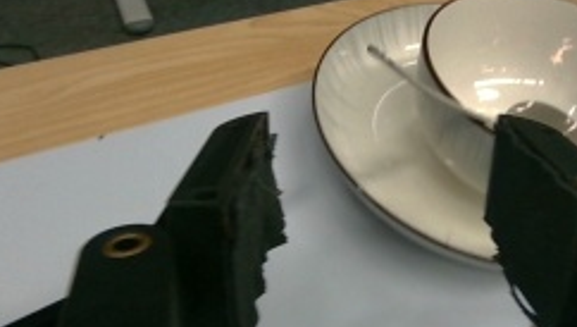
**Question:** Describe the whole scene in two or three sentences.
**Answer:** Two black gripper jaws with ragged inner edges reach over a table with a pale, smooth covering and a bare wooden strip. On the right, a white cup or bowl with a dark rim sits on a matching saucer, along with a thin utensil. A dark floor is visible beyond the table.

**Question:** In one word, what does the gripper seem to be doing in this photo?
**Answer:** Reaching

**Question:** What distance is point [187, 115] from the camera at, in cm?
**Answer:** 28.5 cm

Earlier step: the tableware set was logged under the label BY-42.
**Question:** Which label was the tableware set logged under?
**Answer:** Label BY-42

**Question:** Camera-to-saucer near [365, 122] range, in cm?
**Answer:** 27.1 cm

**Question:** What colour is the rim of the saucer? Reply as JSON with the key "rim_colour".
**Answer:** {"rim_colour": "dark brown"}

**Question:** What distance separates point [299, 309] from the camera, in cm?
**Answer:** 21.7 cm

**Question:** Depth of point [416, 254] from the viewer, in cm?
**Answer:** 23.5 cm

